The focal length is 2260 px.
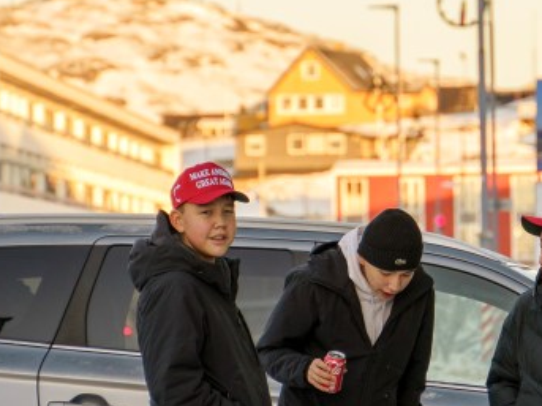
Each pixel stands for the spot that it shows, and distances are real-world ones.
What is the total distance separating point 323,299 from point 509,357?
625 mm

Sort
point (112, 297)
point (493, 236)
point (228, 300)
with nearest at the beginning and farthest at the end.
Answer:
point (228, 300)
point (112, 297)
point (493, 236)

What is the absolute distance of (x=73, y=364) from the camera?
314 inches

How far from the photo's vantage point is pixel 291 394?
7255mm

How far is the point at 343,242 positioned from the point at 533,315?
647mm

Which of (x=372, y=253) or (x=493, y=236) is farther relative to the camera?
(x=493, y=236)

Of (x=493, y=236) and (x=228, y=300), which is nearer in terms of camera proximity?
(x=228, y=300)

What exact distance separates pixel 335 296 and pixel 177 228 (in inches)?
25.8

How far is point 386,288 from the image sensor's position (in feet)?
23.2

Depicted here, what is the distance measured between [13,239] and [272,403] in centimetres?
161

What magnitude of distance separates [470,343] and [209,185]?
159 centimetres

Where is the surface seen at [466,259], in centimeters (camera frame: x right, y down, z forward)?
(70, 20, 803)

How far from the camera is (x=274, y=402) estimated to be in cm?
773

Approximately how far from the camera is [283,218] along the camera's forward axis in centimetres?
851

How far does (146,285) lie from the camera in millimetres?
6739

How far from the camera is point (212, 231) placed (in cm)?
671

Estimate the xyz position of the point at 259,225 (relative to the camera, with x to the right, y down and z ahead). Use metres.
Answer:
(-0.04, 0.08, 8.27)

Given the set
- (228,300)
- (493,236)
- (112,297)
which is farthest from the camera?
(493,236)

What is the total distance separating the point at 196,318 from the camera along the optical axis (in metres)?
6.64

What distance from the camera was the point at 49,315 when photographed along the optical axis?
8148mm

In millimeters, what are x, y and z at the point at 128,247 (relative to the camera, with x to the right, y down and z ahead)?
(-511, 160, 8197)

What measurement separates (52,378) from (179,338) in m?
1.47

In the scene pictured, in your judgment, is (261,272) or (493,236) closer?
(261,272)
